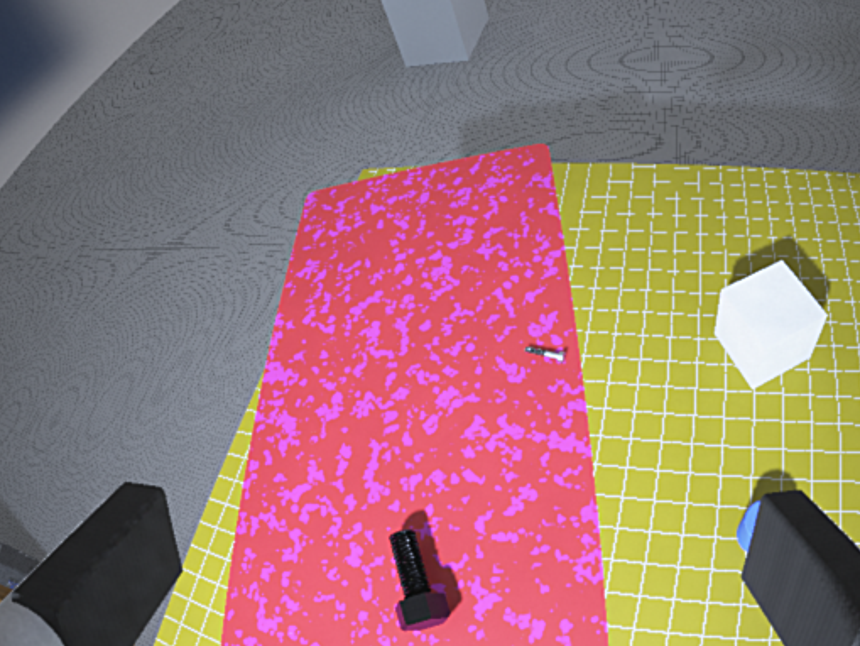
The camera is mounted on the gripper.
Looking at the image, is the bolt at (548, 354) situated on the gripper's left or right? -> right
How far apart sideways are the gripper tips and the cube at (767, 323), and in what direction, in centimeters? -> 20.7 cm right
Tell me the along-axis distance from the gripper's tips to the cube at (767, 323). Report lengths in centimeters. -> 27.7 cm
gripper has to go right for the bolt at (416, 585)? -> no
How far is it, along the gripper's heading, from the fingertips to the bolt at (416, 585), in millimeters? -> 230 mm
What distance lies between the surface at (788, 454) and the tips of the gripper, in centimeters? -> 36.1 cm
